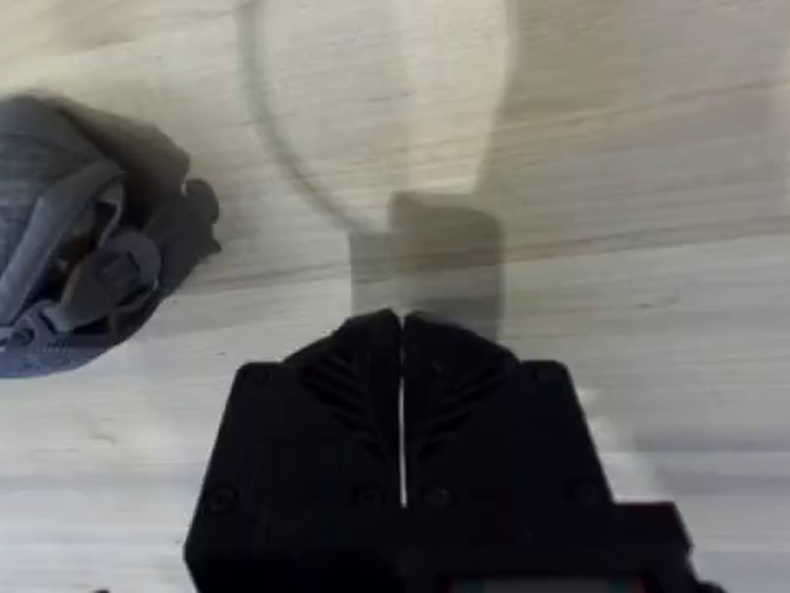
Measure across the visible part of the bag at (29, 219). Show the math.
Real size ≈ 8.6 cm
Edges: (14, 99), (49, 371)
Apparent size = √((49 − 14)² + (371 − 99)²) = 274 px
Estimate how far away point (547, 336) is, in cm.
21.0
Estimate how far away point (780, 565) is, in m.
0.25
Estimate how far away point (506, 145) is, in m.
0.18
